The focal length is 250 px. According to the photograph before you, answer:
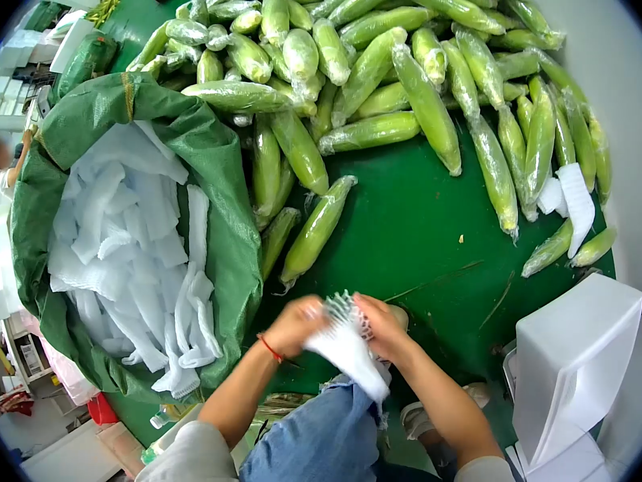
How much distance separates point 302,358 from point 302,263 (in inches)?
9.32

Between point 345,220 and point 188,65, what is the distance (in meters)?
0.56

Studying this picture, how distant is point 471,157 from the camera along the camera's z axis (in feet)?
1.39

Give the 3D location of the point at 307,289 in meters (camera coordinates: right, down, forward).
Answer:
(-0.029, 0.106, 0.534)

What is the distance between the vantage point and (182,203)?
48.6cm

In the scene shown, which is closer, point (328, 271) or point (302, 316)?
point (302, 316)

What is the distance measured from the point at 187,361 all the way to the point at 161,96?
1.523 feet

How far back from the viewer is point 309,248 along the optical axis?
0.48 meters

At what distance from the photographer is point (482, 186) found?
426mm

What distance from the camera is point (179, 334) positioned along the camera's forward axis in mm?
432

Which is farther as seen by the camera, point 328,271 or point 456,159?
point 328,271

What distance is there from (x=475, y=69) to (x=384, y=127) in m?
0.23

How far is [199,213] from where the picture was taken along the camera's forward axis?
1.486ft

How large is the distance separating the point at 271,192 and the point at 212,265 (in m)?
0.21

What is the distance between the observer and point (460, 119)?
414mm

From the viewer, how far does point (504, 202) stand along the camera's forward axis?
0.37 m

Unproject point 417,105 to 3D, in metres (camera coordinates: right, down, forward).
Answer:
(0.165, -0.233, 0.357)

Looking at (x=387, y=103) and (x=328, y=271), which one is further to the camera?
(x=328, y=271)

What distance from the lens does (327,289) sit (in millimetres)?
521

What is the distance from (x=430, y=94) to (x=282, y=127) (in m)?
0.26

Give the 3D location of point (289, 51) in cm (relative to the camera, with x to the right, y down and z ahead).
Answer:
(-5.1, -29.8, 30.4)
